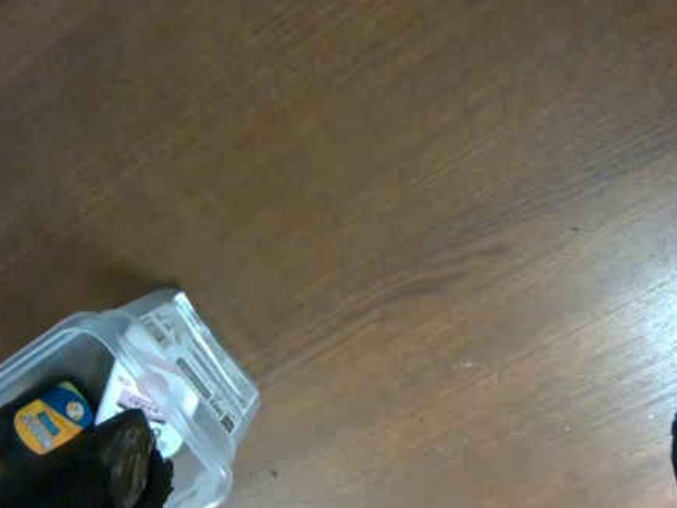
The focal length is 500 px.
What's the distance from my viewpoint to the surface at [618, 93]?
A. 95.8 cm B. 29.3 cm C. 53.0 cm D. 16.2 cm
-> B. 29.3 cm
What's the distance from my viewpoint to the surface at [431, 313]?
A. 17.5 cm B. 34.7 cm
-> B. 34.7 cm
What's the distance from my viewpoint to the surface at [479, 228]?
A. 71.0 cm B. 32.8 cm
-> B. 32.8 cm
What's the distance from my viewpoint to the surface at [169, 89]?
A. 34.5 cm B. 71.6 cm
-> A. 34.5 cm
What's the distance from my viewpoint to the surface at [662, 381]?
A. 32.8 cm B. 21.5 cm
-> A. 32.8 cm
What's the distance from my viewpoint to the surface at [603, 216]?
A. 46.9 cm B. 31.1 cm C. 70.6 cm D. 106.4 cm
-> B. 31.1 cm
